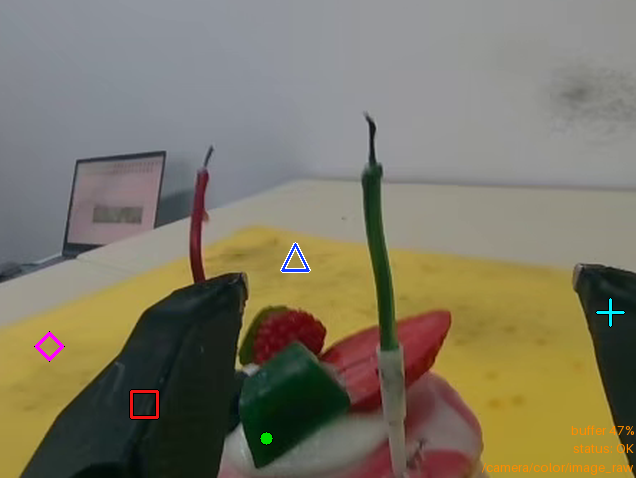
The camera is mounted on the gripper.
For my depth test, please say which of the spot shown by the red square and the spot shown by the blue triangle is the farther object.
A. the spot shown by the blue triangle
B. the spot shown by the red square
A
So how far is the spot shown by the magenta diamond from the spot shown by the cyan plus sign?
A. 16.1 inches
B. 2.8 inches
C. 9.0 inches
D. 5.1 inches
A
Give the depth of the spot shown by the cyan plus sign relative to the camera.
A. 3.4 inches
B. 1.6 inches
A
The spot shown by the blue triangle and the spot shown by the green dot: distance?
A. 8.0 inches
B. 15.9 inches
B
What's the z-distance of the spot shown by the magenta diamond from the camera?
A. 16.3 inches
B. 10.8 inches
A
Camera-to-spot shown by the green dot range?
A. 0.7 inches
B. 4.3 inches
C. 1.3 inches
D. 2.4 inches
B
